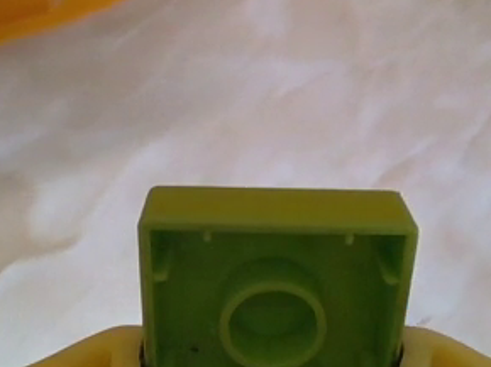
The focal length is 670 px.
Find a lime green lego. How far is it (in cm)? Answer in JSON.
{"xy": [276, 290], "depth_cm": 7.7}
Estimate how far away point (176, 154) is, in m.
0.176
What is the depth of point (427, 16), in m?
0.197
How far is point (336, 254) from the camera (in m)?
0.079
